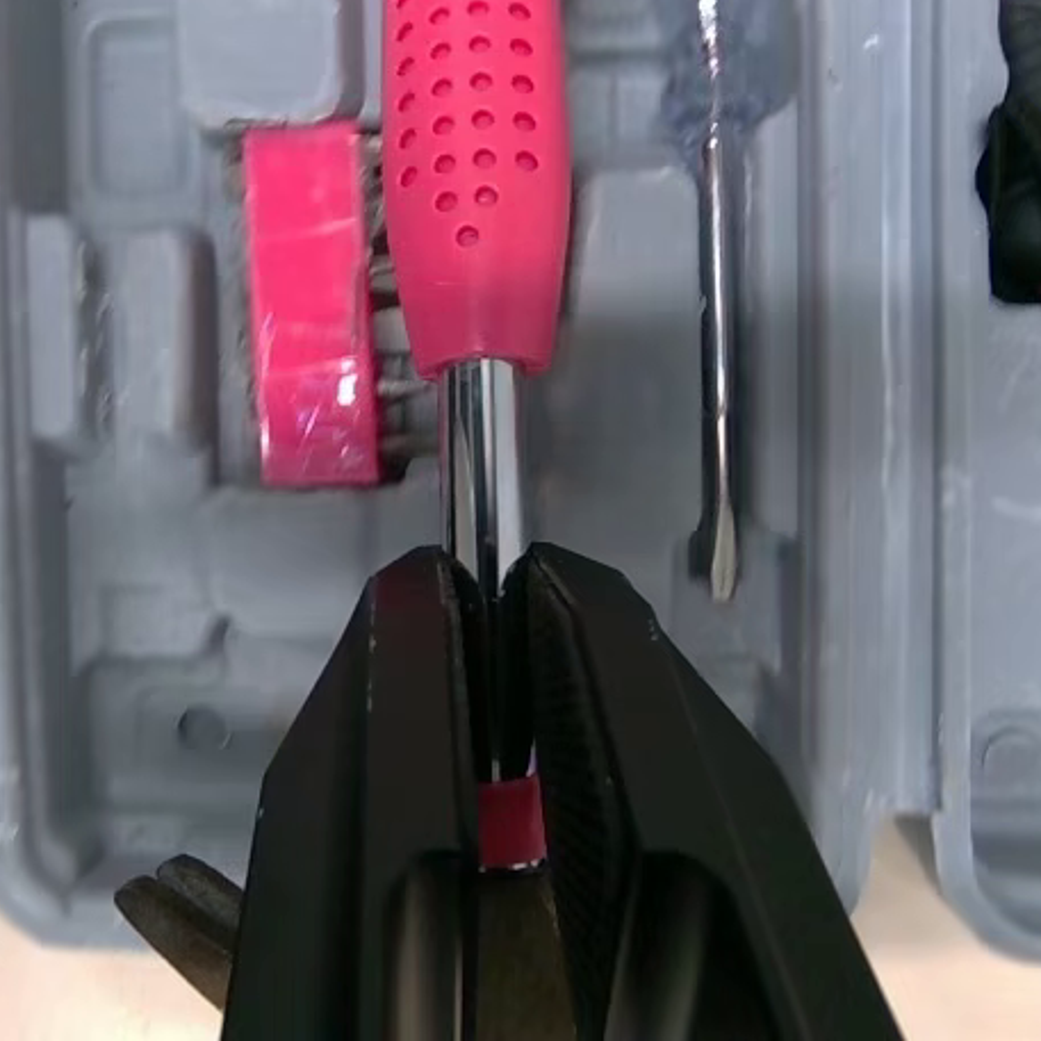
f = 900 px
Input: Measure how far the pink block and the hammer are from each other. In cm, please. Roughly is fine.
Output: 3
Input: Work out how far the hammer is from the camera's viewpoint. In cm, please. Roughly is fine.
Output: 10
Input: Can u tell how long the pink block is
In cm, please. Roughly is fine.
Output: 5
Input: Can the hand, opened 2.6 cm, get around the pink block? (Y/N)
Output: Y
Input: How far back from the lens is the slim screwdriver? In cm, please. Roughly is fine.
Output: 12
